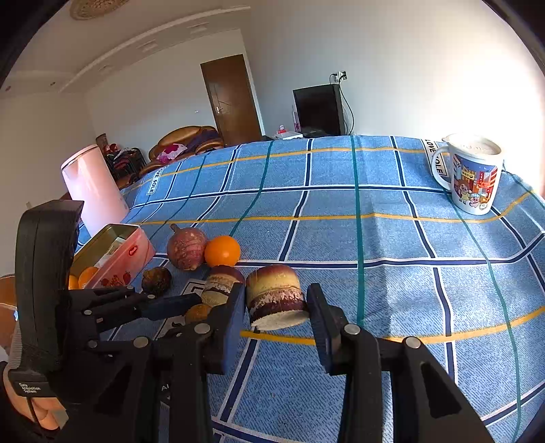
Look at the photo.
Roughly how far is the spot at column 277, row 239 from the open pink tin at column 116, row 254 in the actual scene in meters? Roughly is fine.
About 0.21 m.

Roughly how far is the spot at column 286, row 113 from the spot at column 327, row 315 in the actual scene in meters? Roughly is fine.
About 3.06 m.

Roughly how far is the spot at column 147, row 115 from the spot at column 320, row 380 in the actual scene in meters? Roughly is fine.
About 4.61 m.

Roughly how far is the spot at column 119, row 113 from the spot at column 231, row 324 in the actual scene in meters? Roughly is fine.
About 4.81 m.

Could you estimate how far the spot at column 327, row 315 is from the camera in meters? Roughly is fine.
Maybe 0.09 m.

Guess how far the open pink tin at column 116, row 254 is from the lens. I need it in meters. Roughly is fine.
0.21 m or so.

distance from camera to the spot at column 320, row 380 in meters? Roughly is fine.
0.11 m, roughly.

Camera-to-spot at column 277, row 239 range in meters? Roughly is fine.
0.24 m or so.

